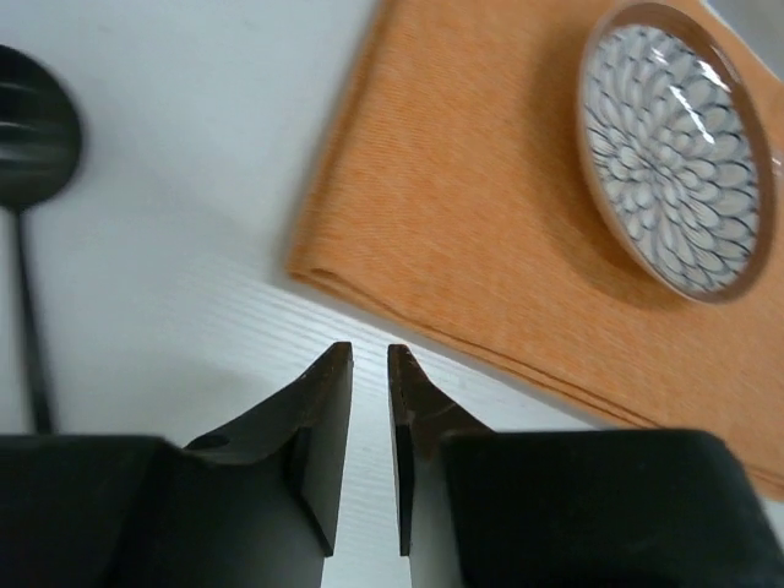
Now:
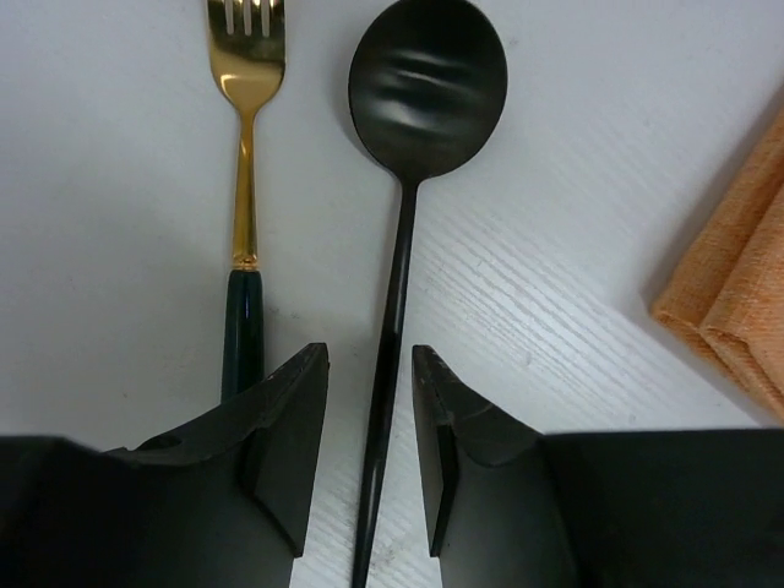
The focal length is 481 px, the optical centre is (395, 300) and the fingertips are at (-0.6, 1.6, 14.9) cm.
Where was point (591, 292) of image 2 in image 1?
[237, 272]
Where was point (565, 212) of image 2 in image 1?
[191, 210]
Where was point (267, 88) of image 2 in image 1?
out of view
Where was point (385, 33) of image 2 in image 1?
out of view
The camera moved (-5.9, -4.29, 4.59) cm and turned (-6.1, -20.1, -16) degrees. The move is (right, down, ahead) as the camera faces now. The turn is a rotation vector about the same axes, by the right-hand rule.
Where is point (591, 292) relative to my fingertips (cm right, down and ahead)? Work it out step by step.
Match in image 1: (237, 272)
Lens distortion: small
Corrected for the turn = (237, 272) rotated by (6.1, 20.1, 16) degrees = (428, 205)
Parallax in x = 428 - 591 = -163 px
Pixels from centre = 428 - 395 = 33 px
Depth = (focal length * move right - pixels from centre * move ahead) / parallax = (481 * (-5.9) - 33 * 4.59) / (-163) = (-2837.9 - 151.47) / (-163) = -2989.37 / (-163) = 18.3 cm
Right of the camera = (x - centre x) * depth / focal length = (591 - 395) * 18.3 / 481 = 7.5 cm
Down from the camera = (y - centre y) * depth / focal length = (292 - 300) * 18.3 / 481 = -0.3 cm
From the fingertips = (right, down, depth) - fingertips = (7.5, -0.3, 18.3) - (-0.6, 1.6, 14.9) = (8.1, -1.9, 3.4) cm
Between the fingers? no
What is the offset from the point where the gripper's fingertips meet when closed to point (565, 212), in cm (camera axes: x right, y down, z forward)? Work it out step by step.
Match in image 1: (191, 210)
Lens distortion: small
Corrected for the turn = (191, 210) rotated by (6.1, 20.1, 16) degrees = (403, 136)
Parallax in x = 403 - 565 = -162 px
Pixels from centre = 403 - 395 = 8 px
Depth = (focal length * move right - pixels from centre * move ahead) / parallax = (481 * (-5.9) - 8 * 4.59) / (-162) = (-2837.9 - 36.72) / (-162) = -2874.62 / (-162) = 17.7 cm
Right of the camera = (x - centre x) * depth / focal length = (565 - 395) * 17.7 / 481 = 6.3 cm
Down from the camera = (y - centre y) * depth / focal length = (212 - 300) * 17.7 / 481 = -3.2 cm
From the fingertips = (right, down, depth) - fingertips = (6.3, -3.2, 17.7) - (-0.6, 1.6, 14.9) = (6.9, -4.8, 2.8) cm
Between the fingers? no
